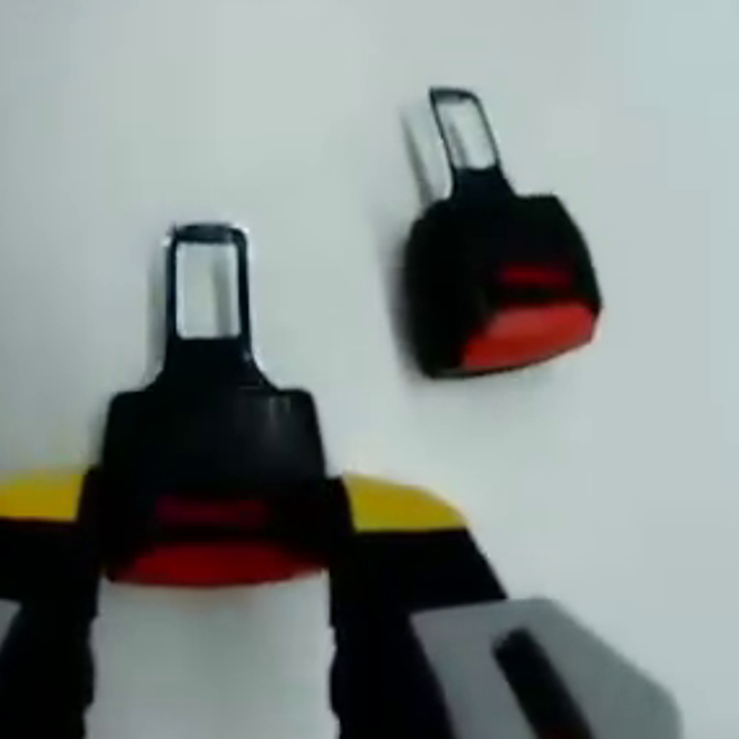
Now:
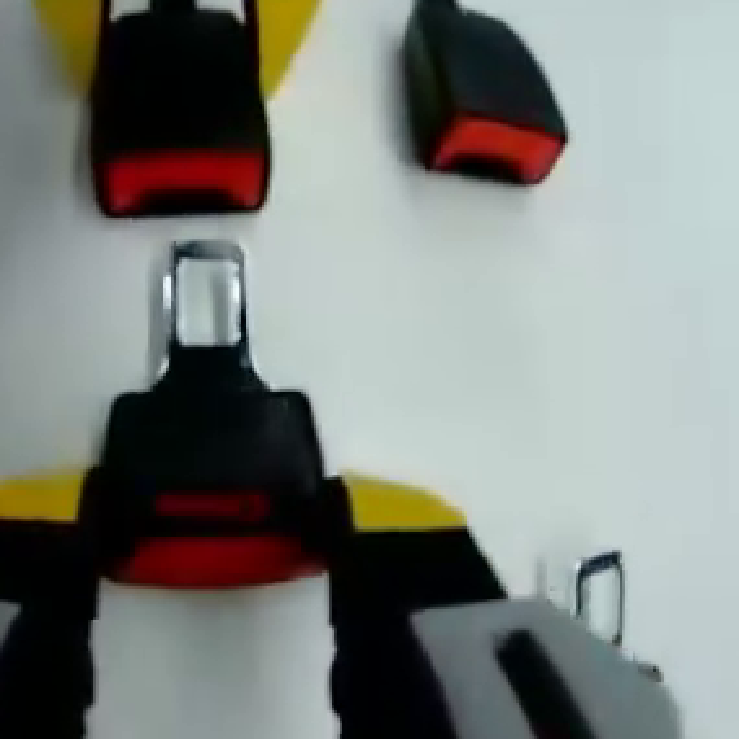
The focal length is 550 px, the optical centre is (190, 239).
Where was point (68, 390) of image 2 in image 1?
[12, 9]
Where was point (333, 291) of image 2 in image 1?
out of view
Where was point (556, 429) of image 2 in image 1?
[400, 22]
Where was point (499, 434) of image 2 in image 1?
[345, 18]
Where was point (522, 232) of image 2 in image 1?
out of view
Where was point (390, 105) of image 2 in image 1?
out of view
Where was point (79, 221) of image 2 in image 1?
out of view
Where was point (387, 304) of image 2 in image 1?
out of view
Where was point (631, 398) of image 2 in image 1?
[477, 18]
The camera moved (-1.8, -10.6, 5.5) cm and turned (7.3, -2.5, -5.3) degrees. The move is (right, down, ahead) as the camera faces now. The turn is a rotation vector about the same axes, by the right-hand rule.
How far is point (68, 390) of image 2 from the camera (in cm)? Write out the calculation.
In image 1: (12, 9)
Lens distortion: too large to triangulate
Depth ≈ 13.9 cm
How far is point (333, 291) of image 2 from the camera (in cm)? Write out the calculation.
In image 1: out of view, so can't triangulate
Depth ≈ 15.3 cm
